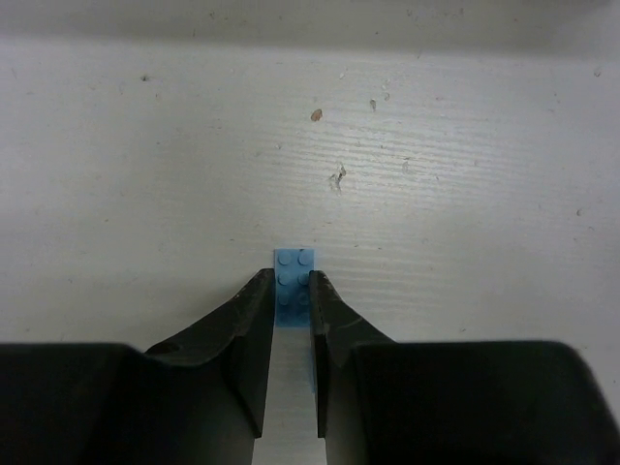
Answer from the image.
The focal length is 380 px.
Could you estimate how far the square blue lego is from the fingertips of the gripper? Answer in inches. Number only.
0.3
